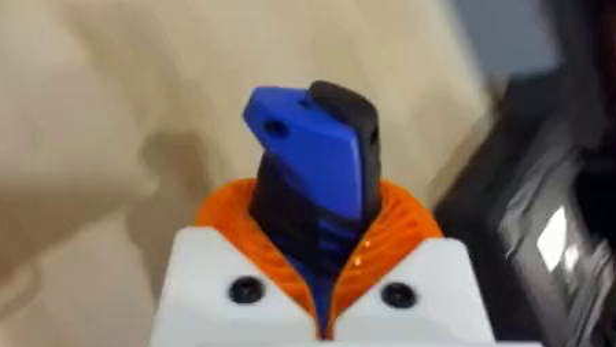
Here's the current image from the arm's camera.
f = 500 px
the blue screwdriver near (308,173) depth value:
163 mm
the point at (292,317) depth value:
126 mm
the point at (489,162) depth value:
456 mm
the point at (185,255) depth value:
148 mm
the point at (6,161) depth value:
221 mm
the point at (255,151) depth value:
312 mm
